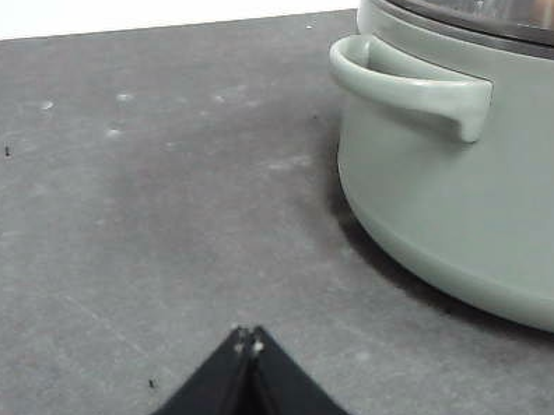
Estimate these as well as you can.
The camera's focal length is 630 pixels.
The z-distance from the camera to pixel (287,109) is 52.5 centimeters.
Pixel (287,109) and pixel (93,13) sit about 31.3 centimeters from each other.
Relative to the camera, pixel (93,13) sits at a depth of 70.8 centimeters.
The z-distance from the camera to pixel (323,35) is 69.5 centimeters.
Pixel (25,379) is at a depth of 27.0 centimeters.
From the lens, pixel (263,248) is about 35.6 centimeters away.
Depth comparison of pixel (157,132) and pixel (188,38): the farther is pixel (188,38).
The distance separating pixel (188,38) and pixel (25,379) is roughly 49.1 centimeters.
